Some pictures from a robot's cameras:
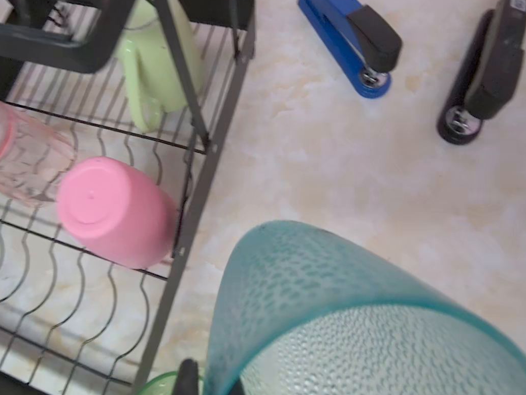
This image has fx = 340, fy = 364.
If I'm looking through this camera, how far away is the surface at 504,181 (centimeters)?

36.6

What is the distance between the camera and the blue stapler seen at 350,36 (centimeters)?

36.8

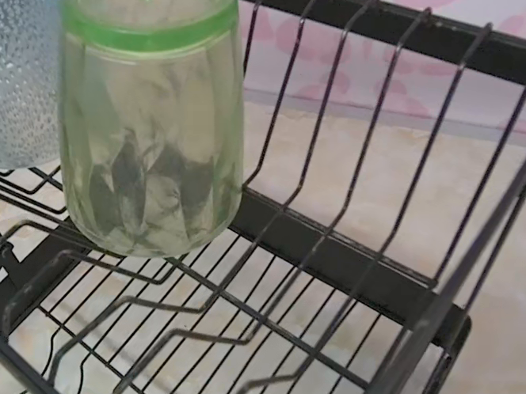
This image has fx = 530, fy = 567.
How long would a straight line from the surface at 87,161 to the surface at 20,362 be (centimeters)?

7.6

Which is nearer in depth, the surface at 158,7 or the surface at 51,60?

surface at 158,7

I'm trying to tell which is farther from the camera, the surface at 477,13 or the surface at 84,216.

surface at 477,13

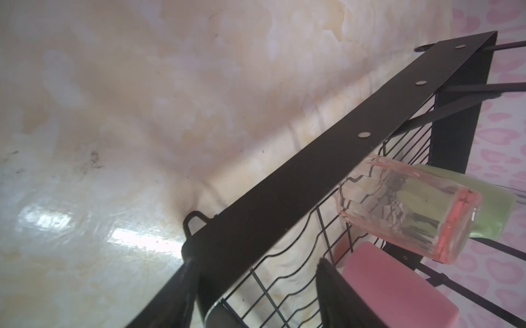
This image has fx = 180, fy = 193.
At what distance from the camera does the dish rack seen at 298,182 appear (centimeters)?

12.4

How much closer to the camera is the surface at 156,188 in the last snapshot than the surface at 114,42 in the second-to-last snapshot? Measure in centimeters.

3.7

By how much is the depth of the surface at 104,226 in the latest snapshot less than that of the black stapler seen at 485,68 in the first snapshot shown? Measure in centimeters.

21.0

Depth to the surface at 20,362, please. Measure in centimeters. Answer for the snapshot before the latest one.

14.5

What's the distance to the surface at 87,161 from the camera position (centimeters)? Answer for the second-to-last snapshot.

19.3

